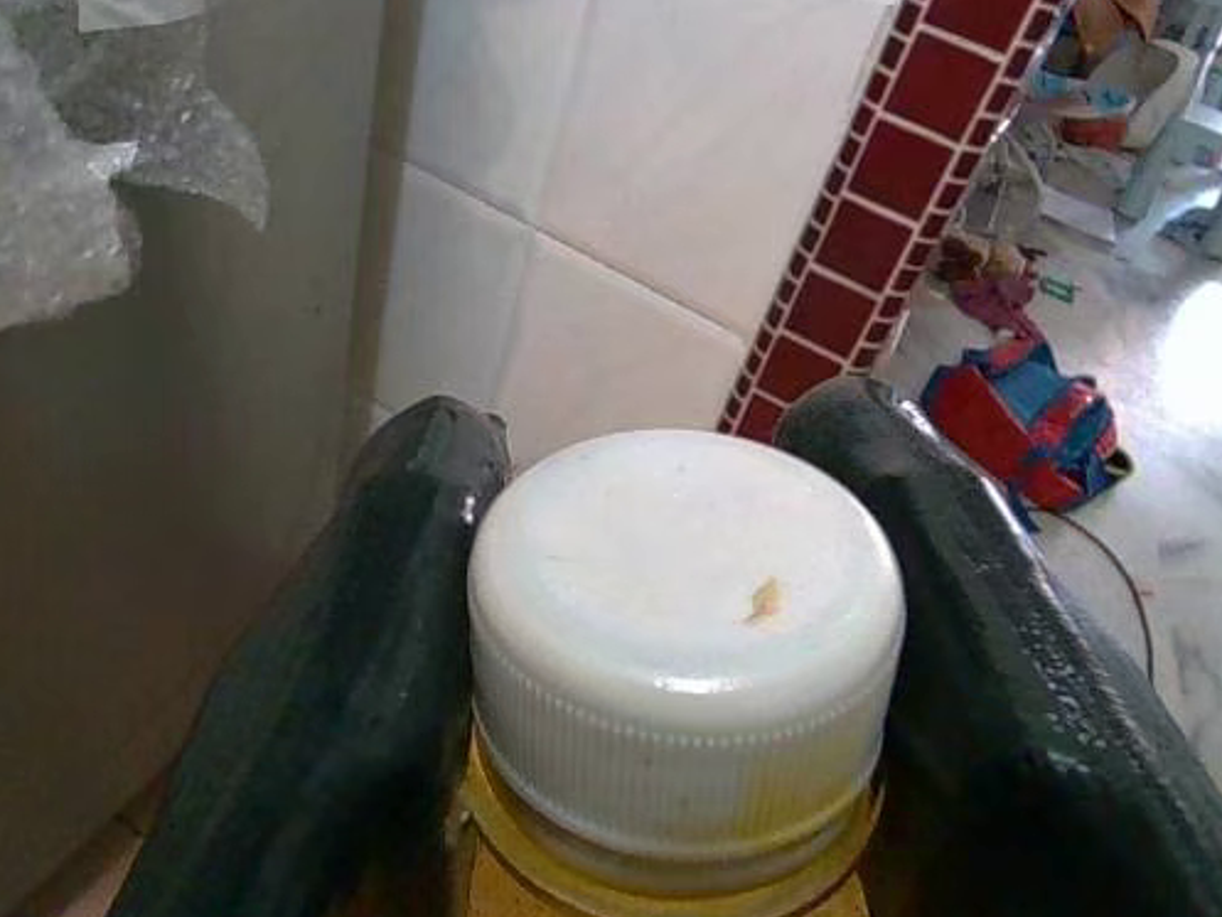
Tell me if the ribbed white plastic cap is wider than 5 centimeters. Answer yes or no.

no

